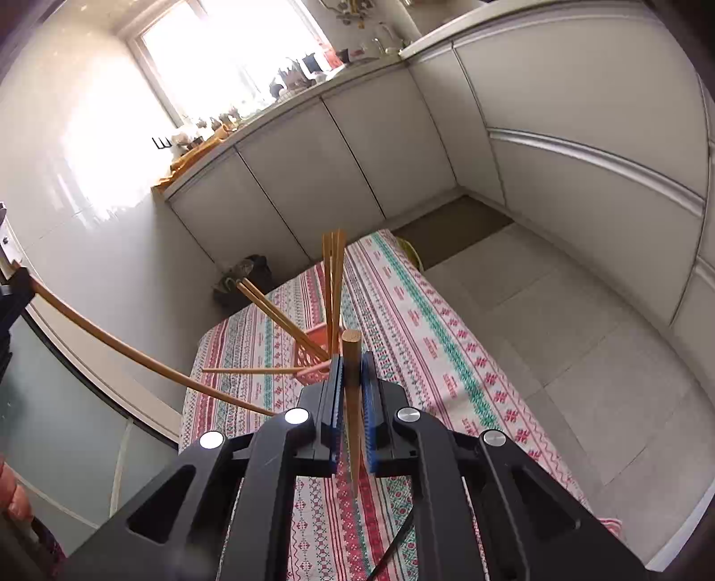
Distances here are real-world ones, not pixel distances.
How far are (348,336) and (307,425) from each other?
4.9 cm

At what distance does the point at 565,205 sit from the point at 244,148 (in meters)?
1.128

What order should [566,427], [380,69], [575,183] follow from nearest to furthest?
1. [566,427]
2. [575,183]
3. [380,69]

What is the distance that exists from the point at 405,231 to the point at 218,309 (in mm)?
899

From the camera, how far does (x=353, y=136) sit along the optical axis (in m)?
0.987

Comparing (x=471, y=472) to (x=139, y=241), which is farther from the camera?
(x=139, y=241)

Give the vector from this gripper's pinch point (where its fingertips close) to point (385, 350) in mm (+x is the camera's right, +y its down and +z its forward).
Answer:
(47, 46, 276)

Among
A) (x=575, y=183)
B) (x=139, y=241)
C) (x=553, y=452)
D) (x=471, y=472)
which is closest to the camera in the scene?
(x=471, y=472)

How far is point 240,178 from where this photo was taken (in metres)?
0.993

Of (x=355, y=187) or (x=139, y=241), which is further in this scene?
(x=355, y=187)

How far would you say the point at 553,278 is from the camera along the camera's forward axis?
669mm

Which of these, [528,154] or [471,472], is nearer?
[471,472]

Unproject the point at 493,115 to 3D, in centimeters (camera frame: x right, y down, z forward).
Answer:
(41.9, -53.7, 61.5)

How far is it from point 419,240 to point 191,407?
3.381 ft

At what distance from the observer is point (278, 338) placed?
0.548 meters

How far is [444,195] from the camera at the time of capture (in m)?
1.210

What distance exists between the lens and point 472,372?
30.5cm

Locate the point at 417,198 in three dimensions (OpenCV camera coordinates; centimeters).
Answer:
(29.8, -45.0, 119.6)

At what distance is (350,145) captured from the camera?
3.305 feet

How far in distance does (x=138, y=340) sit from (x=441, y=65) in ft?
4.101

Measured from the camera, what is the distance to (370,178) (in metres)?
1.103

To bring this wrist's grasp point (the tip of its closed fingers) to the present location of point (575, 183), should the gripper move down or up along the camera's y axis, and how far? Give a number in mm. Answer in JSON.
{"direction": "up", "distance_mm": 309}

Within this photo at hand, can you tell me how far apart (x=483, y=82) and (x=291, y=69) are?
1.141 meters

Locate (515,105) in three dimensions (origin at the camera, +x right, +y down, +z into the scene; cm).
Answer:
(42.2, -49.6, 49.5)

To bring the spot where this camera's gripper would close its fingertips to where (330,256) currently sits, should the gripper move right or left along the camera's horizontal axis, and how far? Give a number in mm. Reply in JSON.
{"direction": "left", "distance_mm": 27}

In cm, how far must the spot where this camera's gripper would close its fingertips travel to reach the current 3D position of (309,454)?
6.6

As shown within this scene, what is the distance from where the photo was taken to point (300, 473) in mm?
64
